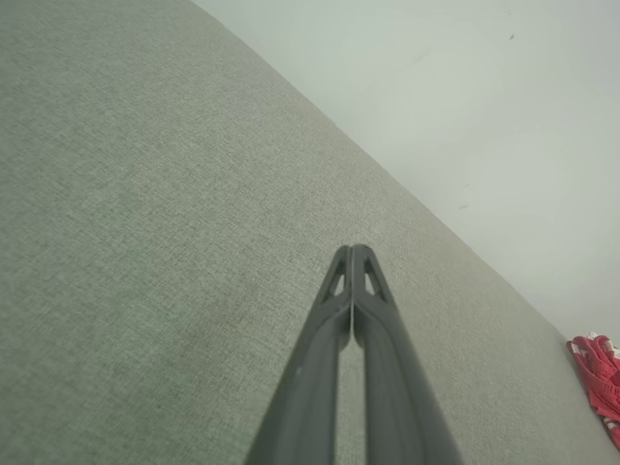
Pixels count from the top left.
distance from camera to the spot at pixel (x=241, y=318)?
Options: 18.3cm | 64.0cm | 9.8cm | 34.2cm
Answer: 18.3cm
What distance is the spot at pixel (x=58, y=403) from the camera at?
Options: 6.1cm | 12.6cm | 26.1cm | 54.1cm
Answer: 12.6cm
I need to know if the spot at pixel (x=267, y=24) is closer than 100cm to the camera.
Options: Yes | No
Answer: Yes
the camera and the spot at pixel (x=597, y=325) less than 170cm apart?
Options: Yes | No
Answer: Yes
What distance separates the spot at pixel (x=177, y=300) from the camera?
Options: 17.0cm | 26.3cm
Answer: 17.0cm
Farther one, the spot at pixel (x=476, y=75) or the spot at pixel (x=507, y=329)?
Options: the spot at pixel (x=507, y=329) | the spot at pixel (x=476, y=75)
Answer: the spot at pixel (x=476, y=75)
